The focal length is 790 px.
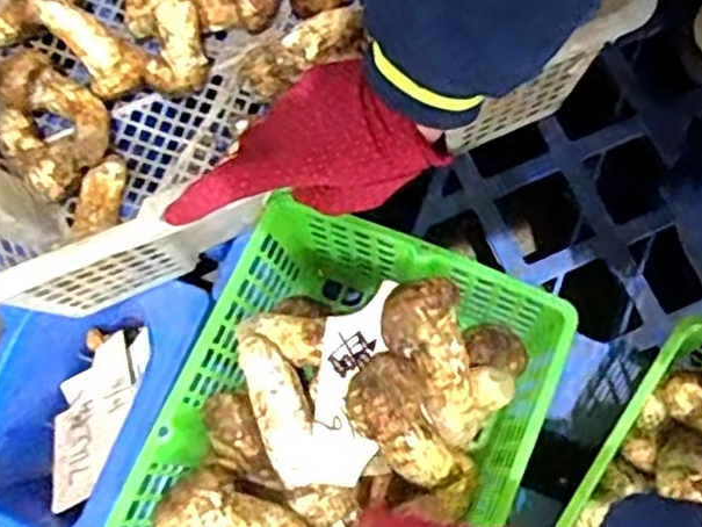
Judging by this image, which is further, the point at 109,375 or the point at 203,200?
the point at 109,375

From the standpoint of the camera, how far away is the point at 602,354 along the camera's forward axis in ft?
1.888

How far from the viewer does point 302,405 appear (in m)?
0.494

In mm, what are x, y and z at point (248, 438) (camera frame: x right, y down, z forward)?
(-63, 109, 493)

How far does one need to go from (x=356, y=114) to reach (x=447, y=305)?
0.449 ft

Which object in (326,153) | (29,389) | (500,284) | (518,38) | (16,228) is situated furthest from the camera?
(29,389)

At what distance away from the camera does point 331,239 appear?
548 mm

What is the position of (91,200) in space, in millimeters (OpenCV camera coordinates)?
(-197, -48, 606)

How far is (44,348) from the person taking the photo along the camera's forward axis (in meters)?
0.645

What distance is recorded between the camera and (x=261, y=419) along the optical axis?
488 millimetres

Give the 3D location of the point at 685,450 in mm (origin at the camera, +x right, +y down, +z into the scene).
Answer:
(212, 119, 489)

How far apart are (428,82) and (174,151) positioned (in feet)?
1.015

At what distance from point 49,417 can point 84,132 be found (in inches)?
9.61

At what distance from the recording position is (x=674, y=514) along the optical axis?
314 mm

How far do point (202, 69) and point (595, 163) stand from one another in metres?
0.318

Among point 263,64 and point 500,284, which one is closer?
point 500,284

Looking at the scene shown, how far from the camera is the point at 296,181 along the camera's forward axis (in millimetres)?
432

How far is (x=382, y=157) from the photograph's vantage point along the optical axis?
0.422 meters

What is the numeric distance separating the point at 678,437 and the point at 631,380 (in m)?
0.069

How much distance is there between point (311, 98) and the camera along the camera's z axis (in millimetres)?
433

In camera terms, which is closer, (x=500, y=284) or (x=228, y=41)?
(x=500, y=284)

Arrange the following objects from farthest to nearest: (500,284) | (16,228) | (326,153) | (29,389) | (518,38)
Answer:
(29,389) > (16,228) > (500,284) > (326,153) > (518,38)

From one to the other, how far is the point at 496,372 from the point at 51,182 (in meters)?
0.353
